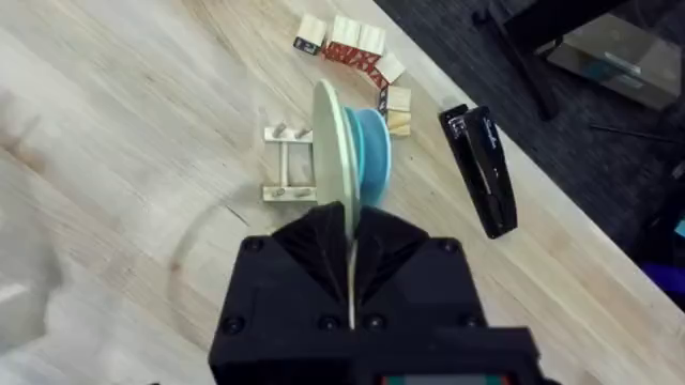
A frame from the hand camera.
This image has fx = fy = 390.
the black stapler at pixel (483, 170) width (real) (inches) ... 2.4
depth to the black stapler at pixel (483, 170) (inches) ... 19.5
estimated 3D distance, the black stapler at pixel (483, 170) to the worktop at pixel (127, 127) (inches) ... 16.4
the black stapler at pixel (483, 170) overall length (inches) ... 6.9
